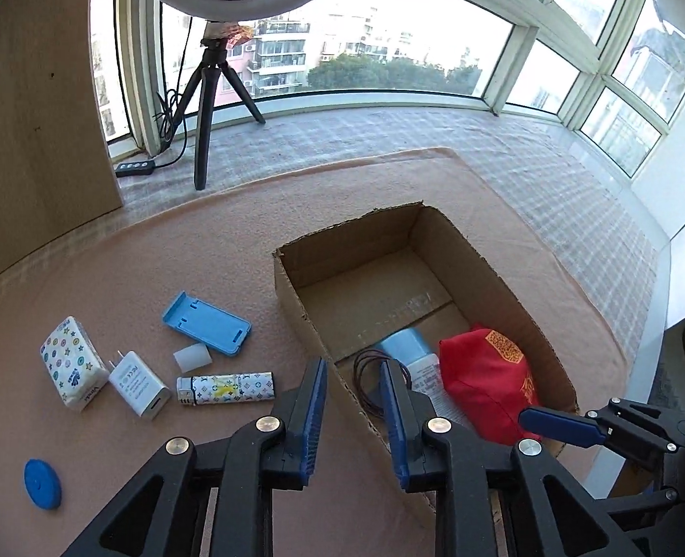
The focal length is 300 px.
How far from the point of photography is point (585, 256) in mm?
421

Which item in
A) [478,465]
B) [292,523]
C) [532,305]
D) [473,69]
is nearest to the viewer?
[478,465]

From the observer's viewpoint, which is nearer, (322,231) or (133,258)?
(322,231)

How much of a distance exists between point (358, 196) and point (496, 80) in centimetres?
70.5

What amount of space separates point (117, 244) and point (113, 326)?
10.6 centimetres

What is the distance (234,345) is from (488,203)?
412 millimetres

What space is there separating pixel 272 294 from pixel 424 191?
0.263m

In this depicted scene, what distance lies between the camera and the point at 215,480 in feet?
0.200

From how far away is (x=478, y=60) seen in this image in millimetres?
606

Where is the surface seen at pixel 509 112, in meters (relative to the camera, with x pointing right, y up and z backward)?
(0.551, 0.562, -0.792)

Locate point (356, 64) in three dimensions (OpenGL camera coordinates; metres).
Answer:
(0.025, 0.437, -0.506)

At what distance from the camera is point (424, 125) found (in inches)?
22.09

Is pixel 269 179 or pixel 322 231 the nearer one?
pixel 322 231

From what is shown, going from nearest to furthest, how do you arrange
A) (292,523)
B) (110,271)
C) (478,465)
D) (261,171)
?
(478,465) → (292,523) → (110,271) → (261,171)

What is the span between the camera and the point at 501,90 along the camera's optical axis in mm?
675

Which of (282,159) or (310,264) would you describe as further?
(282,159)

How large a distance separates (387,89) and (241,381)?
0.664 meters

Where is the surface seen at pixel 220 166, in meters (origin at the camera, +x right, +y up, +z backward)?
(-0.171, 0.156, -0.379)

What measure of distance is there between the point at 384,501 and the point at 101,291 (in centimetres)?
33.2

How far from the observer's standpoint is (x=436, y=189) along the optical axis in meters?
0.419

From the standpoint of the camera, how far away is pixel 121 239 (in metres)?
0.282

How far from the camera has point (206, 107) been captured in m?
0.303

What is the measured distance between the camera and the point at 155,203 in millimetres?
324
